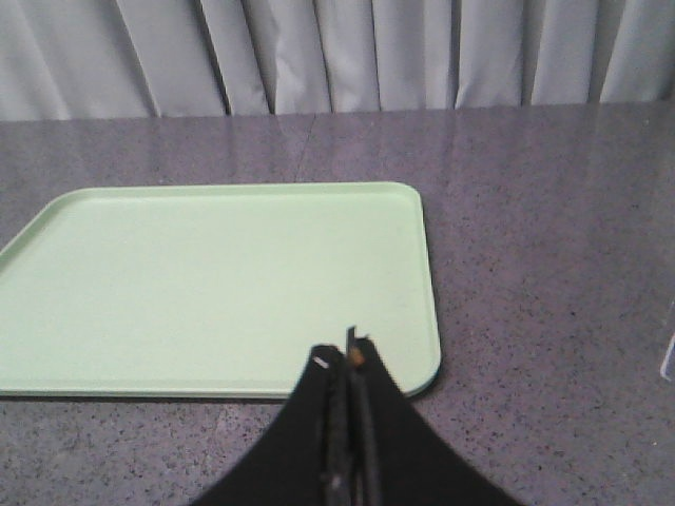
Estimate the real-world distance between the point at column 655, row 49 and the point at column 464, row 76.
1: 0.405 m 2: 0.229 m
2
quick q: the point at column 655, row 49 under 1.5 m from the cam?
1: Yes 2: No
1
The point at column 492, row 49 vs the point at column 20, row 286: is the first one farther from the camera?
1: Yes 2: No
1
The point at column 419, row 478 is how far from the camera?
1: 0.130 m 2: 0.066 m 3: 0.033 m 4: 0.017 m
2
What distance separates the point at column 629, row 211 from the camera?
1: 0.478 m 2: 0.255 m 3: 0.137 m
1
What is the depth value of the point at column 464, row 76?
1: 0.317 m 2: 0.696 m 3: 0.469 m
2
Estimate the distance between the camera and the point at column 476, row 179.
1: 0.808 m 2: 1.205 m 3: 0.541 m
3
Compute the norm of the vector from the point at column 492, row 49 to the point at column 20, row 286.
1: 0.351 m 2: 0.589 m
2
